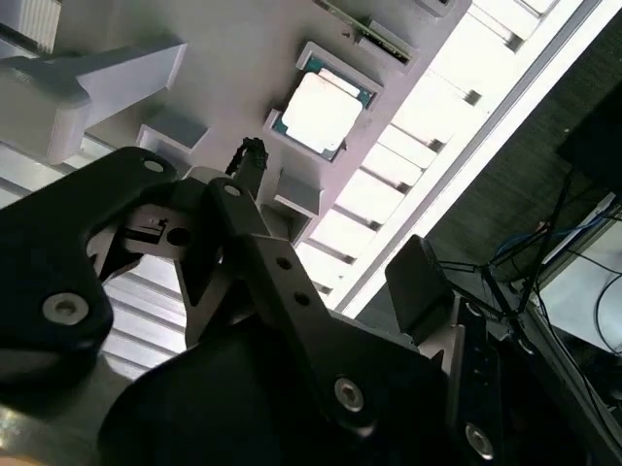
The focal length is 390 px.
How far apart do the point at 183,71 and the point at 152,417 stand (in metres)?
0.25

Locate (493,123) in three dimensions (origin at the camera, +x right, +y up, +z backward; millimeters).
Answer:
(130, 76, -272)

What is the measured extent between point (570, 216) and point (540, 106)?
1.271ft

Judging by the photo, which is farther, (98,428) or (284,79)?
(284,79)

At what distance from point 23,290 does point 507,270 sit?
4.728ft

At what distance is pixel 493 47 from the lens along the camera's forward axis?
246mm

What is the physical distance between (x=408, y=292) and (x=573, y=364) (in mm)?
1119

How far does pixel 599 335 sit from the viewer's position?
1.33 meters

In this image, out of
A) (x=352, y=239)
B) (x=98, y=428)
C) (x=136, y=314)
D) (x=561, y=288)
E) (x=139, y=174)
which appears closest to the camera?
(x=98, y=428)

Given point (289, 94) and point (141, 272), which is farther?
point (141, 272)

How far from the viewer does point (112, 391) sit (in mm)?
62

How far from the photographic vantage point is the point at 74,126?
14.0 cm

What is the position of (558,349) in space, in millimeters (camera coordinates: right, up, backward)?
(705, -338, -1079)

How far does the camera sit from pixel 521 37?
9.57 inches

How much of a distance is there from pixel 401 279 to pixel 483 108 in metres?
0.18

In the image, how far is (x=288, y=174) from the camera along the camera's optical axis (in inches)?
11.44

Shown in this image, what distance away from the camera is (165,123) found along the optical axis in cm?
25.1

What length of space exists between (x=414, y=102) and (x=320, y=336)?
23.1 cm

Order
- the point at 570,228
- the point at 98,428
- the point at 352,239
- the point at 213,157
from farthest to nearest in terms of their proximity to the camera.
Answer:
1. the point at 570,228
2. the point at 352,239
3. the point at 213,157
4. the point at 98,428

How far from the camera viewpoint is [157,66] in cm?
22.3

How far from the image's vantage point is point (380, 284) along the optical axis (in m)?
0.35

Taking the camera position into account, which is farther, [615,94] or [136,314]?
[615,94]

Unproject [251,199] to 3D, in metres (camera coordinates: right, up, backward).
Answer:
(-0.017, 0.009, -0.114)
